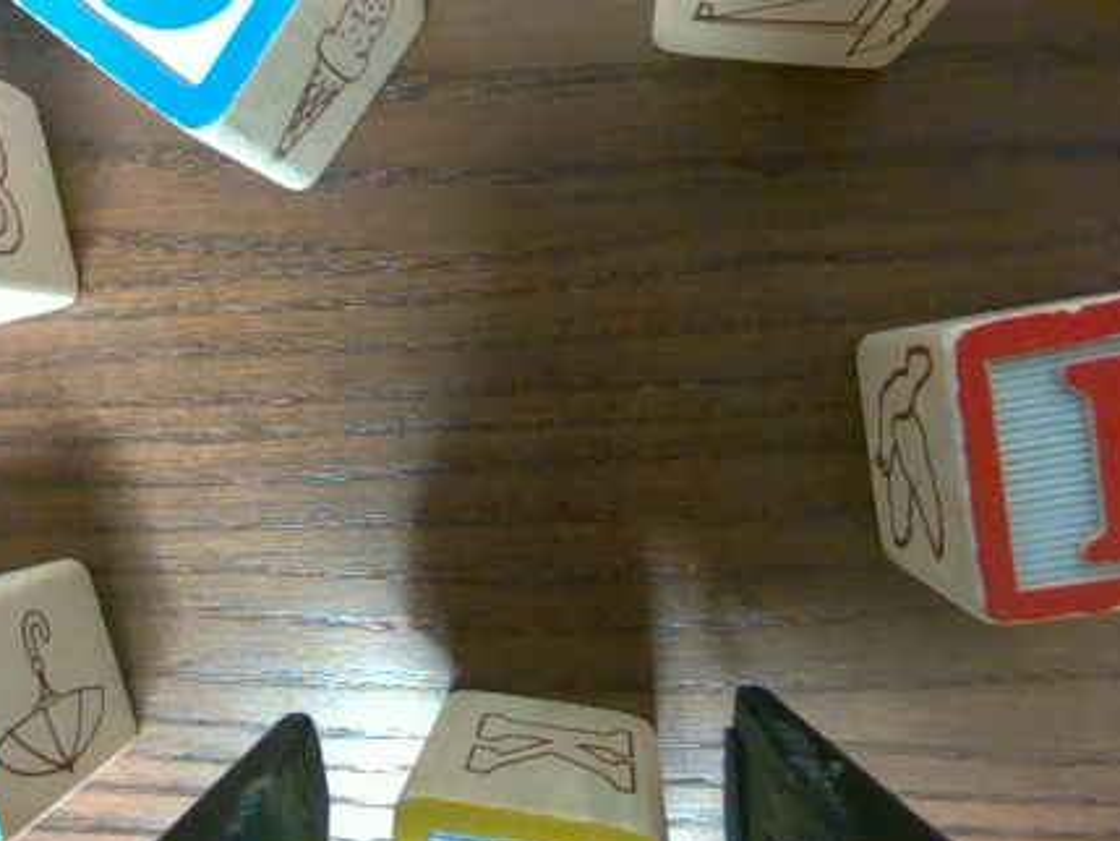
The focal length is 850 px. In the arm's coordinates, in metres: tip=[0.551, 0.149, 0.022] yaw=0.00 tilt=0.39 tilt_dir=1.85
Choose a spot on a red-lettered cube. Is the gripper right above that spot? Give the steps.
Red-lettered cube: pixel (1089, 421)
Going straight down, the gripper lands at: (501, 777)
Gap right in the picture ≈ 0.055 m
Gap up in the picture ≈ 0.040 m
Picture right, in the arm's axes = (cos(yaw), sin(yaw)) = (cos(0.00), sin(0.00)) = (1.000, 0.000)
Picture up, in the arm's axes = (-sin(yaw), cos(yaw)) = (0.000, 1.000)
Move = gap right × picture right + gap up × picture up = 0.055 × (1.000, 0.000) + 0.040 × (0.000, 1.000) = (0.055, 0.040) m
Target = tip + move = (0.551, 0.149) + (0.055, 0.040) = (0.606, 0.189) m
Length of the move = √(0.055² + 0.040²) = 0.068 m
Lined up (within 0.02 m)? 0.068 ≥ 0.02, so no
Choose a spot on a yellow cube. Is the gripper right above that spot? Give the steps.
Yellow cube: pixel (531, 824)
Going straight down, the gripper lands at: (501, 777)
Gap right in the picture ≈ 0.003 m
Gap up in the picture ≈ -0.003 m
Picture right, in the arm's axes = (cos(yaw), sin(yaw)) = (cos(0.00), sin(0.00)) = (1.000, 0.000)
Picture up, in the arm's axes = (-sin(yaw), cos(yaw)) = (0.000, 1.000)
Move = gap right × picture right + gap up × picture up = 0.003 × (1.000, 0.000) + (-0.003) × (0.000, 1.000) = (0.003, -0.003) m
Target = tip + move = (0.551, 0.149) + (0.003, -0.003) = (0.554, 0.146) m
Length of the move = √(0.003² + (-0.003)²) = 0.004 m
Lined up (within 0.02 m)? 0.004 < 0.02, so yes
